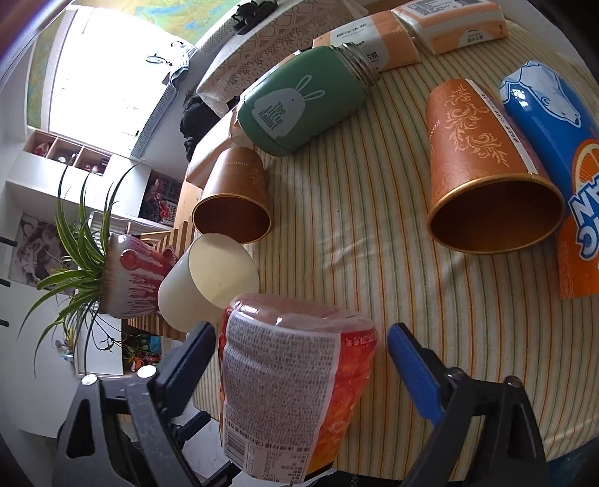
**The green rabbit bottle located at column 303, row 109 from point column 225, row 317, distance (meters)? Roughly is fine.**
Roughly 0.16 meters.

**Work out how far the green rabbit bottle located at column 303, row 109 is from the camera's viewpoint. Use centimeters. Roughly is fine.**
Close to 16 centimeters.

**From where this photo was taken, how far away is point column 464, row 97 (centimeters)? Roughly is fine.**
The depth is 7 centimeters.

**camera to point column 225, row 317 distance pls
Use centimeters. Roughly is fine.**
10 centimeters or so.

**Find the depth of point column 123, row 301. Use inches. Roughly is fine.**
Close to 12 inches.

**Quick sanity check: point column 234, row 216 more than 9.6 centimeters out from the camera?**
Yep

